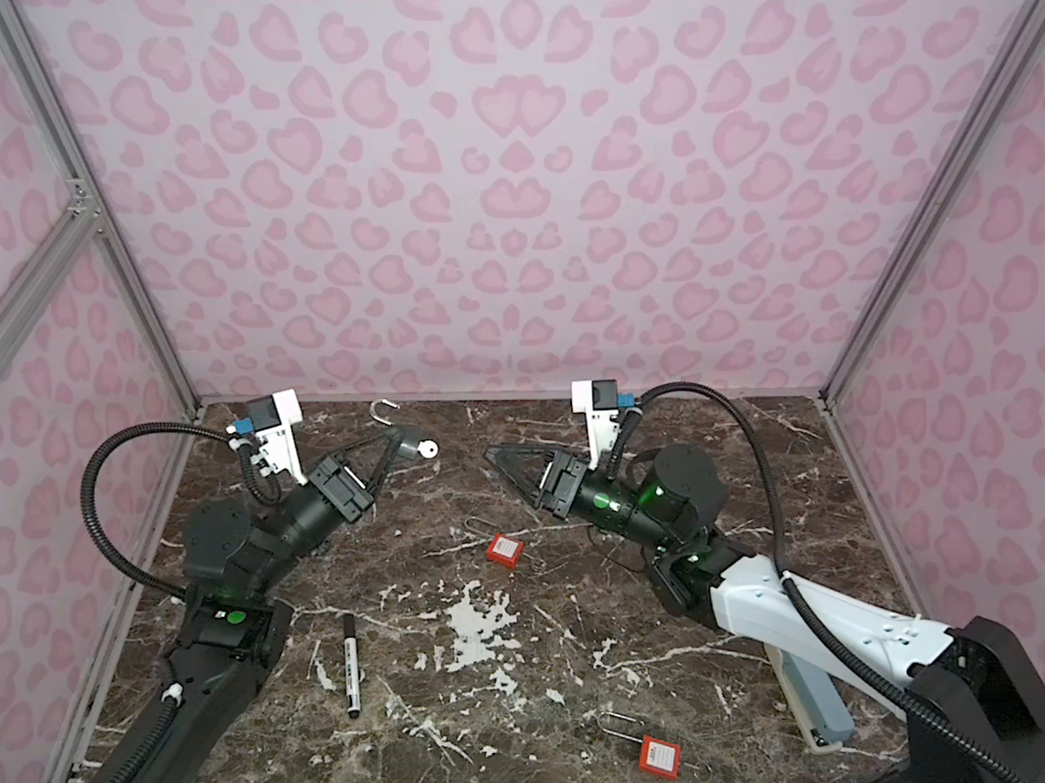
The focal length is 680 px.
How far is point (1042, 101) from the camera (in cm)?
81.3
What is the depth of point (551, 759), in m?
0.83
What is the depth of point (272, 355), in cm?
120.2
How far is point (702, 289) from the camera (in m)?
1.10
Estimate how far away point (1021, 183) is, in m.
0.85
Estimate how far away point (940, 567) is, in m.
1.01
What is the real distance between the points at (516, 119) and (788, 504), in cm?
71.4
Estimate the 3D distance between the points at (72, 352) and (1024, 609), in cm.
130.6
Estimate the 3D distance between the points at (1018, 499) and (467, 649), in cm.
73.6
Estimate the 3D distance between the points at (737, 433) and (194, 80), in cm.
97.9
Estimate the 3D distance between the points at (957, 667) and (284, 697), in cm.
74.0
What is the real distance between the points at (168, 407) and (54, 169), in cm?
43.6
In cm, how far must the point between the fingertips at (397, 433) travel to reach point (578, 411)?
18.4
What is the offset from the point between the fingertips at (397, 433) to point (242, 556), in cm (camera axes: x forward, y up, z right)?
-13.6, -10.3, -10.9
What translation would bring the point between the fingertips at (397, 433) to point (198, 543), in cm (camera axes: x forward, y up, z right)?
-14.0, -9.2, -14.2
